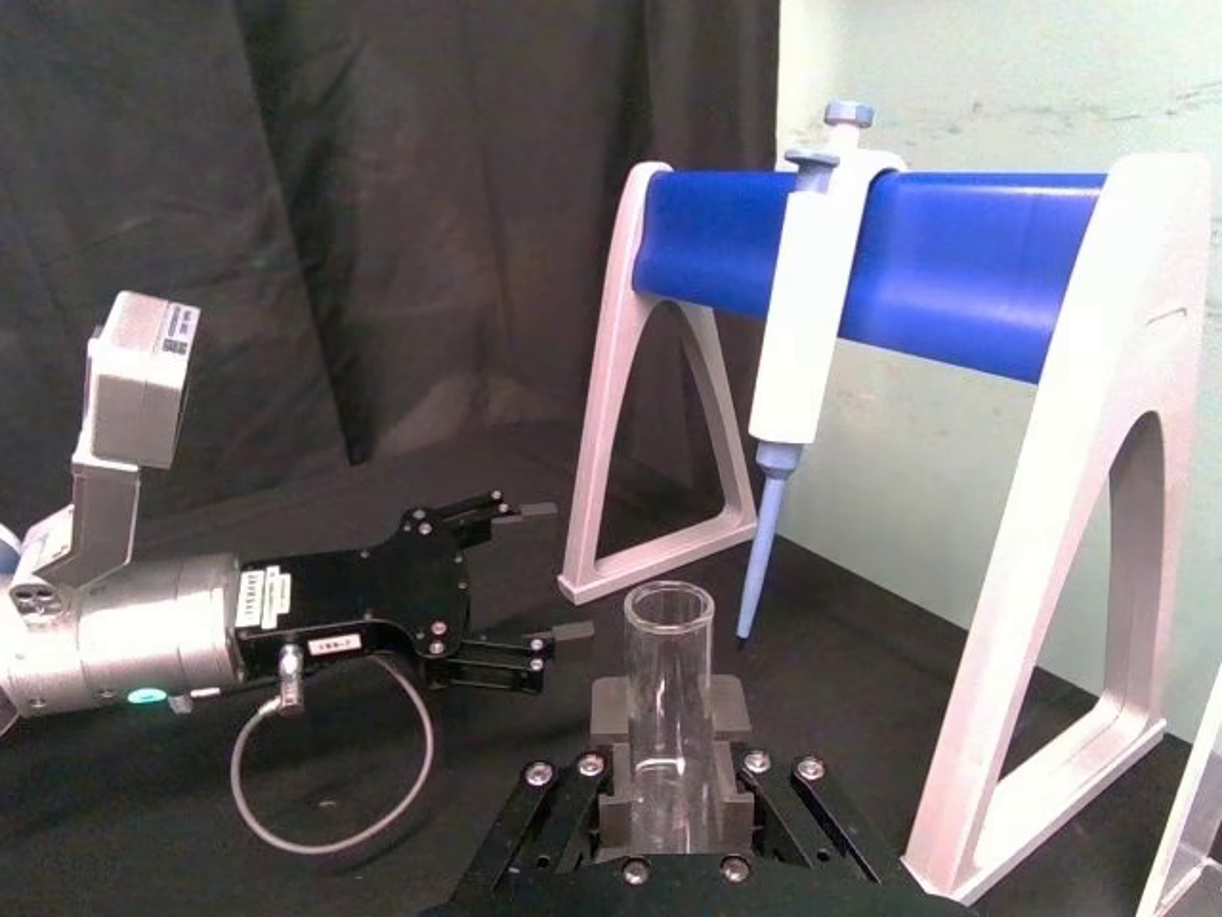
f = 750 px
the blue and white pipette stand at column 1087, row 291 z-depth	230 mm
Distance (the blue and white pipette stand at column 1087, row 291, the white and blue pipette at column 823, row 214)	100 mm
